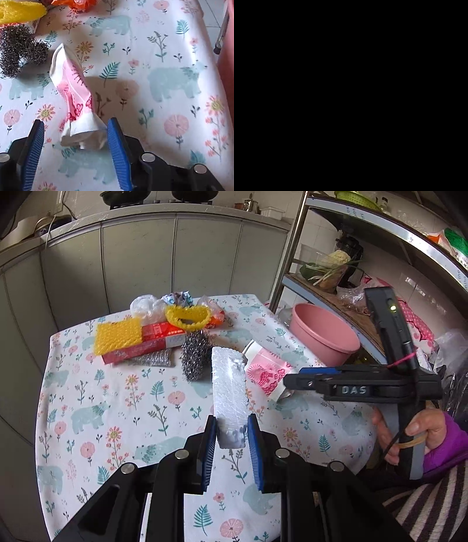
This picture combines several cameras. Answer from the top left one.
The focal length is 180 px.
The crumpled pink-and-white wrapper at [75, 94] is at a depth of 0.147 m.
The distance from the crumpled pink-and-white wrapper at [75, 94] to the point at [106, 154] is 0.060 m.
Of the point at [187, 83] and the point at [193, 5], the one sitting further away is the point at [193, 5].
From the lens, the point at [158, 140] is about 0.156 m away.
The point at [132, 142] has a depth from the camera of 0.099 m.
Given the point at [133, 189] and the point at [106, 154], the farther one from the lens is the point at [106, 154].
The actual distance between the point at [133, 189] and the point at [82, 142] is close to 0.082 m.
